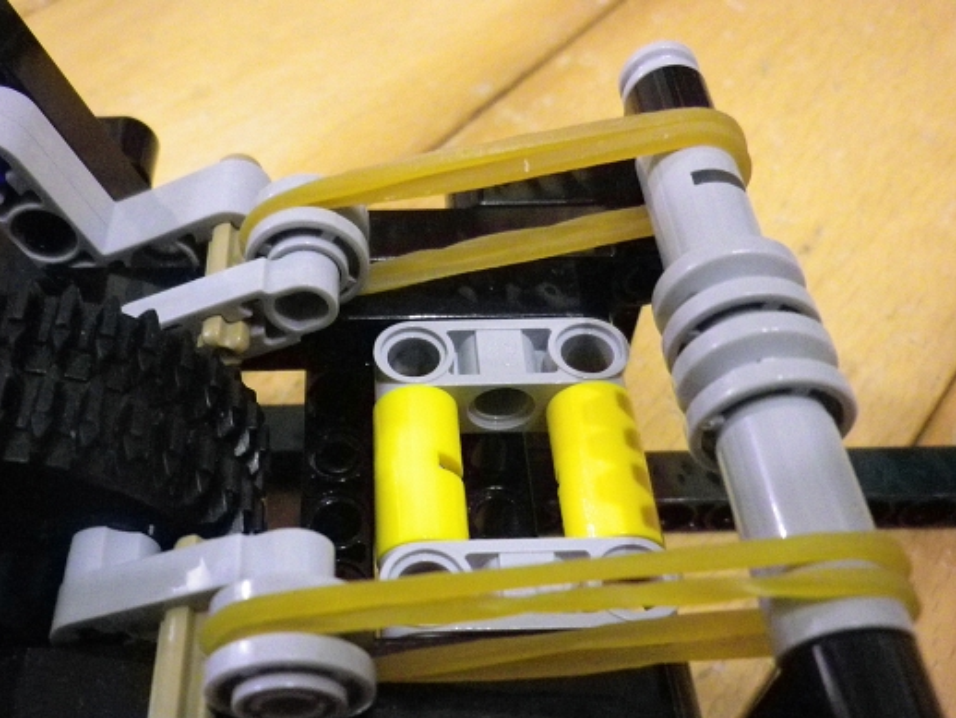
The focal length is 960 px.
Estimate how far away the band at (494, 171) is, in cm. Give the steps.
Edge pixels: (240, 248), (748, 145)
Physical size ≈ 4.7 cm
Size in the image = √((748 - 240)² + (248 - 145)²) = 518 px
Distance = focal length · physical size / size in the image = 960 · 4.7 / 518 = 8.7 cm
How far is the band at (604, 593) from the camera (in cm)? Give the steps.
Edge pixels: (205, 652), (913, 584)
Physical size ≈ 4.5 cm
Size in the image = √((913 - 205)² + (652 - 584)²) = 711 px
Distance = focal length · physical size / size in the image = 960 · 4.5 / 711 = 6.1 cm
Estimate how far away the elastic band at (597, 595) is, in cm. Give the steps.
Edge pixels: (207, 653), (912, 581)
Physical size ≈ 4.5 cm
Size in the image = √((912 - 207)² + (653 - 581)²) = 709 px
Distance = focal length · physical size / size in the image = 960 · 4.5 / 709 = 6.1 cm
